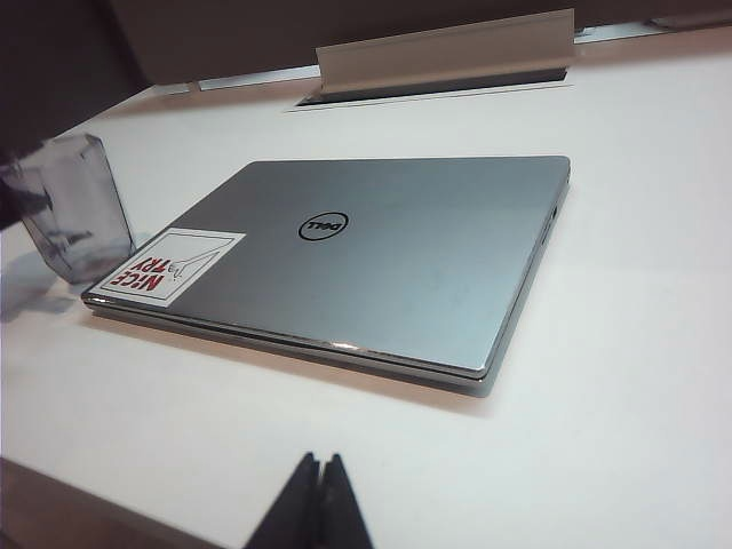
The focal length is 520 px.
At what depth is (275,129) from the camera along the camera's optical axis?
27.24 inches

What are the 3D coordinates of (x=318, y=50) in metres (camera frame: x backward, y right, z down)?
(-0.791, -0.082, -0.336)

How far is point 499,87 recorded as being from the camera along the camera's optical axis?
0.624m

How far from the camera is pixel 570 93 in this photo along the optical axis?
1.820 feet

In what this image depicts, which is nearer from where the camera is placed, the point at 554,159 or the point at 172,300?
the point at 172,300

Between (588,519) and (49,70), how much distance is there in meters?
1.137

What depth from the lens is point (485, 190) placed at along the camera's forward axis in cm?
38.7

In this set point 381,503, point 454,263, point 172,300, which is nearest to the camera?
point 381,503

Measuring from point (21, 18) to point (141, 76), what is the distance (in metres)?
0.249

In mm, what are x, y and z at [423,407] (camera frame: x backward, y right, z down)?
(-263, 26, 68)

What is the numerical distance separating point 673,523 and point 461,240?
19.4 cm

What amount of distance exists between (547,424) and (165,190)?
509mm

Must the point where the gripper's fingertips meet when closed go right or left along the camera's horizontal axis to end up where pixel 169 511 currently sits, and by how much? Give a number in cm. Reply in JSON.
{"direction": "left", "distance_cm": 8.8}

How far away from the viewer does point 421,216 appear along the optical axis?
1.237 ft

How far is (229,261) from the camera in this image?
0.390m

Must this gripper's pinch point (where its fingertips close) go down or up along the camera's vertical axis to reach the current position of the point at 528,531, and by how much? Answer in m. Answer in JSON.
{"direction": "down", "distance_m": 0.063}

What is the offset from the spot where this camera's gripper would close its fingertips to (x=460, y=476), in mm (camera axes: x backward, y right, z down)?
(-133, 47, 52)

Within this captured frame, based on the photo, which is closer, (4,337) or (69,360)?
(69,360)

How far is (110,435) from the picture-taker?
30.0cm

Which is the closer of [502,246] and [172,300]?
[502,246]

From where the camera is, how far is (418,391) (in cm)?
27.2

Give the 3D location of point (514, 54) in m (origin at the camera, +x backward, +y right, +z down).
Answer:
(-0.679, 0.184, -0.284)

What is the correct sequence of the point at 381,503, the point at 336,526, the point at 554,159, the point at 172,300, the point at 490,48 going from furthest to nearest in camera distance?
the point at 490,48 → the point at 554,159 → the point at 172,300 → the point at 381,503 → the point at 336,526

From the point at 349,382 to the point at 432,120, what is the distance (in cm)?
38.5

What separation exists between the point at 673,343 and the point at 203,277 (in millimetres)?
300

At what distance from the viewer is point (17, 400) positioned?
13.60 inches

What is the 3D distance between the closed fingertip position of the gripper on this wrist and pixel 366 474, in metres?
0.155
